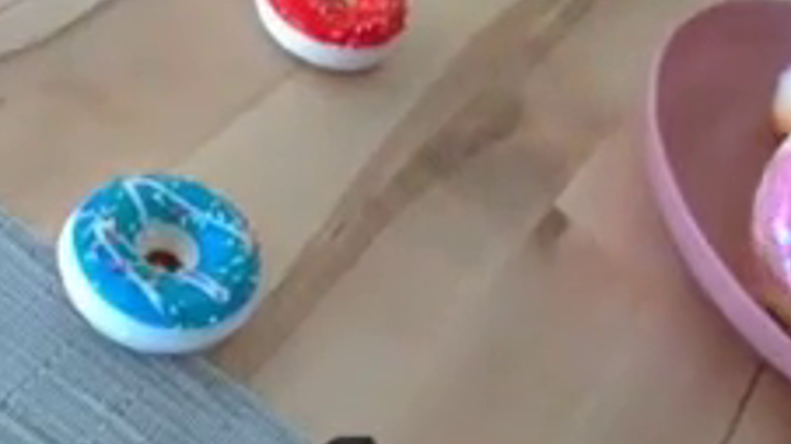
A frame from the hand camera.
If this photo were cropped to just its right half, would most of the blue donut at (159, 246) survive the crop? Return JSON.
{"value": "no"}
Which side of centre would the blue donut at (159, 246) appear on in a copy of this photo wrongly mirrored left-to-right once, left or right? Return JSON.
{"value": "right"}
